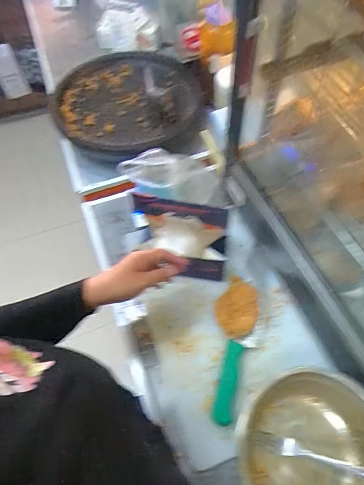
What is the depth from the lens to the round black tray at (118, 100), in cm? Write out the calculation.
Edges: (49, 106), (204, 106)
Real span across the view ≈ 39.1 cm
Span in pixels = 204 - 49 = 155 px
Focal length ≈ 340 px
Depth = focal length · real span / span in pixels = 340 · 39.1 / 155 = 85.8 cm
